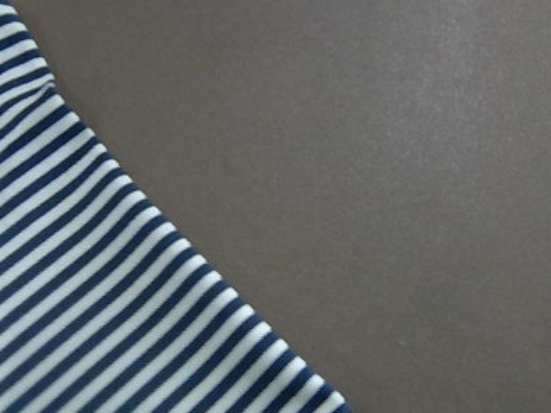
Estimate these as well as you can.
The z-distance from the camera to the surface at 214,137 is 0.186 m.
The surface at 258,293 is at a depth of 0.174 m.
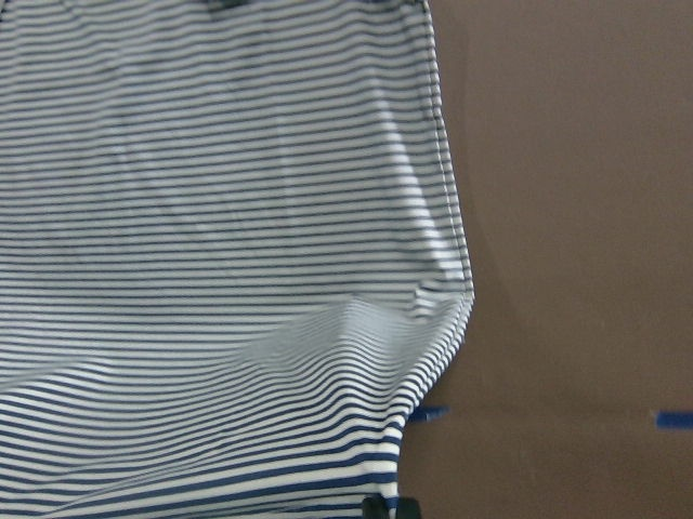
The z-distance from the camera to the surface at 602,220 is 0.287 m.
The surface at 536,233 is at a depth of 0.296 m.
